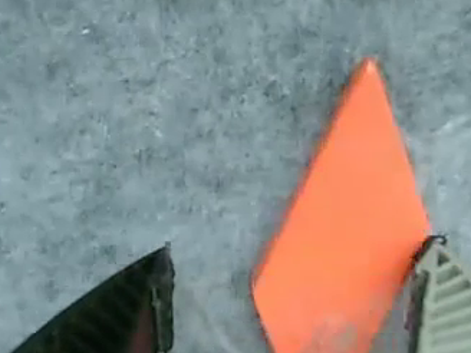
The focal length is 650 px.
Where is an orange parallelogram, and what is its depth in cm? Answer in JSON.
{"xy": [328, 280], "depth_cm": 12.2}
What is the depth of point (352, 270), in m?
0.121
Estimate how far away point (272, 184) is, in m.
0.128
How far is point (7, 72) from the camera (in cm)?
12.4
